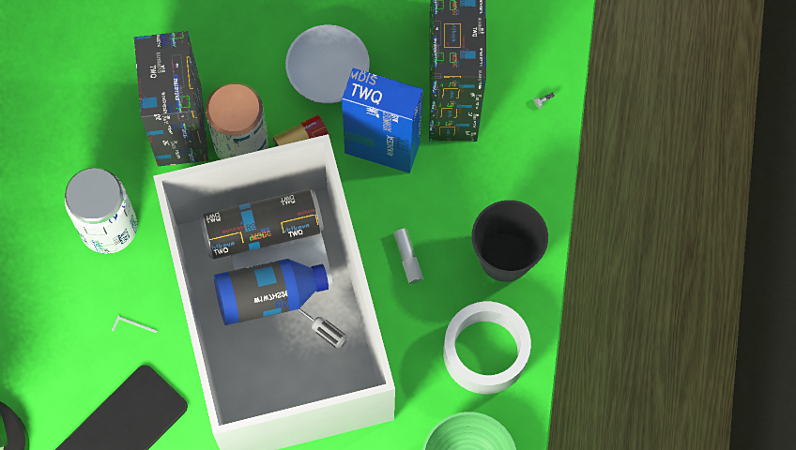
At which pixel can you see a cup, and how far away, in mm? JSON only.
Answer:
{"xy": [509, 239], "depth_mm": 2266}

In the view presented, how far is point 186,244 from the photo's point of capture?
2.261 m

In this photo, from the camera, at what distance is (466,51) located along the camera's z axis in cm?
211.3

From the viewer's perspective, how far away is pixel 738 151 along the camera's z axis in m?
3.010

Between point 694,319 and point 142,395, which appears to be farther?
point 694,319

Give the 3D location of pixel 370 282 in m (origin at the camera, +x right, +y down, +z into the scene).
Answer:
(-0.033, 0.068, 2.252)

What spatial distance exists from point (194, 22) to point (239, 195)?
0.258m

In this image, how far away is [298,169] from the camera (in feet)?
7.180

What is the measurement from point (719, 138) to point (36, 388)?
1273 millimetres

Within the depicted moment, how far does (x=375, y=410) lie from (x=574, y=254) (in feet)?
2.955

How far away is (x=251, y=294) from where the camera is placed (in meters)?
2.110

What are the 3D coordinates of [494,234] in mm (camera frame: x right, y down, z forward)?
(114, 12, 2263)

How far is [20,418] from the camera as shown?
2190 millimetres

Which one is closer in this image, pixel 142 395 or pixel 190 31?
pixel 142 395

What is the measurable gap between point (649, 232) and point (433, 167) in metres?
0.763

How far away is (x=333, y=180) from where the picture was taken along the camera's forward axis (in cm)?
211.1

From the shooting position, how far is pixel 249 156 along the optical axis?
2118 millimetres

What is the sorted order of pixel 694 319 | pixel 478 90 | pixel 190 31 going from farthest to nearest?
pixel 694 319 → pixel 190 31 → pixel 478 90
